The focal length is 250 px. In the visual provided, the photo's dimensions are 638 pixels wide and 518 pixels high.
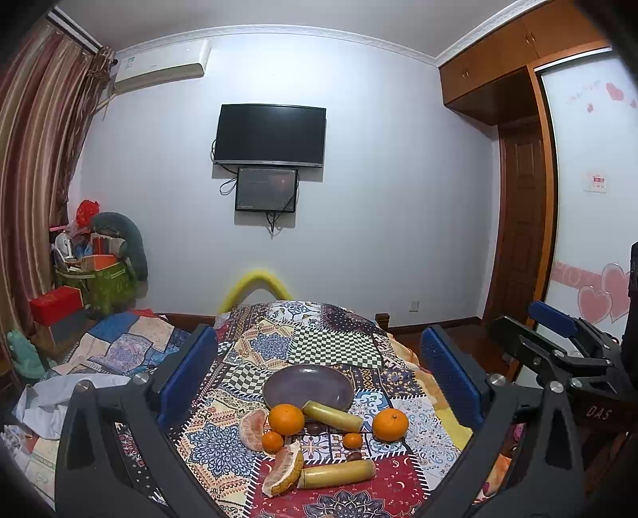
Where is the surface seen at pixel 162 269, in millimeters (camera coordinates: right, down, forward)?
(-1142, 86, 1523)

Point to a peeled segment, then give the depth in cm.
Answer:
(252,423), 35.0 cm

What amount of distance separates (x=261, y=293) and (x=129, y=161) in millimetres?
1455

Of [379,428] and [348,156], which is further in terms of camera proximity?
[348,156]

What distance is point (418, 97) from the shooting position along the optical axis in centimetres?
161.7

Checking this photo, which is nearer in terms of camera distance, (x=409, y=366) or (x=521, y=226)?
(x=409, y=366)

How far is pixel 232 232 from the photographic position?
5.197 ft

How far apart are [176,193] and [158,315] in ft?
2.916

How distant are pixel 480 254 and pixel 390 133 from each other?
4.589 feet

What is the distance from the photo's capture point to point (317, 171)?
5.263 ft

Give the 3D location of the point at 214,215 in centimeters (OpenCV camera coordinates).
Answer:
(-71.5, -28.2, 154.0)

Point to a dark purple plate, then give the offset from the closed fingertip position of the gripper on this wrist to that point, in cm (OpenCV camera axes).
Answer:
(308, 388), offset (-2.6, 25.9, 36.4)

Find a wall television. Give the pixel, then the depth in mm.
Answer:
[269, 135], 1439 mm

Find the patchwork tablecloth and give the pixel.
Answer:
(331, 342)

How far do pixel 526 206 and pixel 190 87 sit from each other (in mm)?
2876

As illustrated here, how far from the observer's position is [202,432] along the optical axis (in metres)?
0.302

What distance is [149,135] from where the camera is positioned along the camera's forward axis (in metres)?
1.328

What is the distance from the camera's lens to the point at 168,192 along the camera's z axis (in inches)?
56.75

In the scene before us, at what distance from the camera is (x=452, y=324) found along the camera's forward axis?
6.784ft

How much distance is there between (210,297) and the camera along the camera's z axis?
1.629m

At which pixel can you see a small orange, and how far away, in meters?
(272, 441), 0.312 meters
